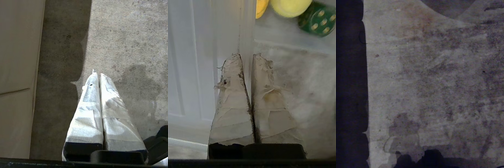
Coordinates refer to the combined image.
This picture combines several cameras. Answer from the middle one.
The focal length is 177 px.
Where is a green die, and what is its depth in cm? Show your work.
Location: (318, 19)
Opposite edges: (313, 34), (322, 3)
Size in pixels = sqrt((322 - 313)**2 + (34 - 3)**2) = 32 px
Physical size ~ 5.5 cm
Distance from the camera = focal length * physical size / size in pixels = 177 * 5.5 / 32 = 30.4 cm
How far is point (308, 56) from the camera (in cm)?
37.3
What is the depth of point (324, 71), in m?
0.387
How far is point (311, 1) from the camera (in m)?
0.293
